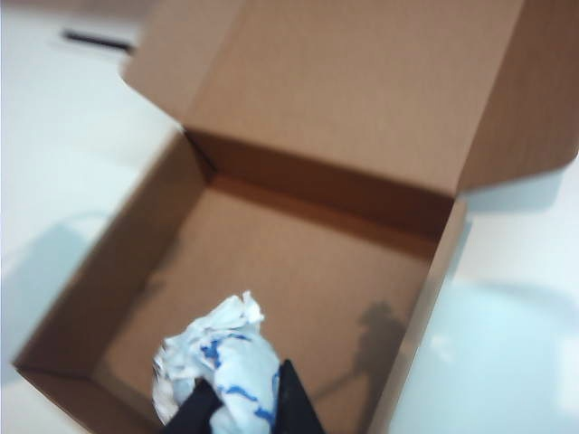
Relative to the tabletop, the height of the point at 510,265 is 0 mm.
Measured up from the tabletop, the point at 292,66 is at 67 mm.
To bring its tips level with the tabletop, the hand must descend 168 mm.
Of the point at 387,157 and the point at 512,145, the point at 387,157 is lower.
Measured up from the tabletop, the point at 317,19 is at 73 mm.
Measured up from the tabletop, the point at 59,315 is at 57 mm.
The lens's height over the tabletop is 263 mm.
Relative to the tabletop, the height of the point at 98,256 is 58 mm.
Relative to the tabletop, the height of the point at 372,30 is 72 mm.
